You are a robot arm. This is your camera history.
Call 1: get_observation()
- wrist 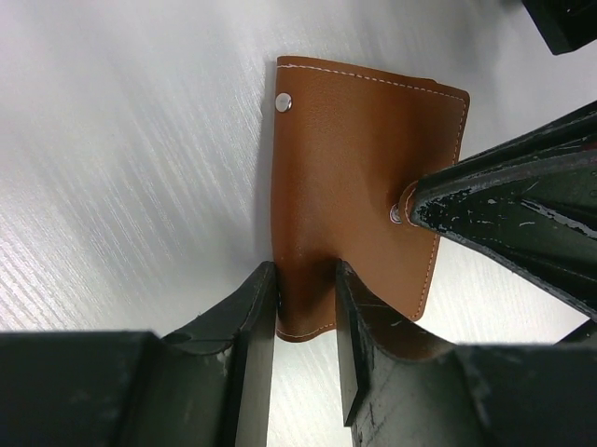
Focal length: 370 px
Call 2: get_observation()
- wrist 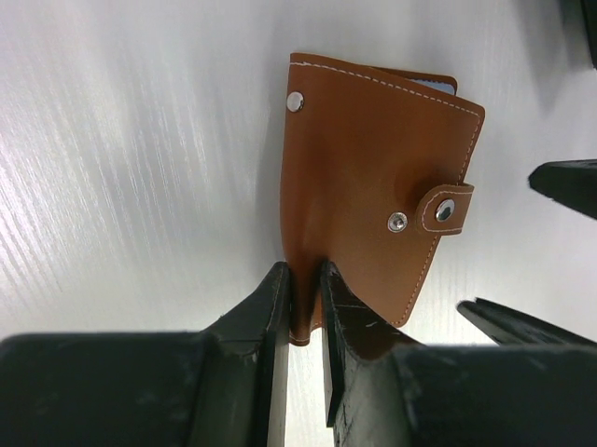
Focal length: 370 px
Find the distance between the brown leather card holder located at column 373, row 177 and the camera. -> Its depth is about 138 millimetres.
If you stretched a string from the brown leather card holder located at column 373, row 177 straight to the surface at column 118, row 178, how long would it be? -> Close to 91 millimetres.
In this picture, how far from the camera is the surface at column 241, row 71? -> The depth is 124 millimetres.
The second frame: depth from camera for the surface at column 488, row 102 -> The surface at column 488, row 102 sits about 160 millimetres away.
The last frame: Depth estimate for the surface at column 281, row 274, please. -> Around 125 millimetres.
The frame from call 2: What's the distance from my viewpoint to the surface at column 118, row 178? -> Close to 124 millimetres.
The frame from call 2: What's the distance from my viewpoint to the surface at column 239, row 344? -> Roughly 69 millimetres from the viewpoint.
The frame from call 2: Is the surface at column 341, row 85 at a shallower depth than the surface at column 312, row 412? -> yes
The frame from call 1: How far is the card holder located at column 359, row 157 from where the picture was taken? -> Looks like 136 millimetres.
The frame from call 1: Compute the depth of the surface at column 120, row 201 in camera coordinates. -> Close to 126 millimetres.
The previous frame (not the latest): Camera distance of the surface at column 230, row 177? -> Around 137 millimetres.
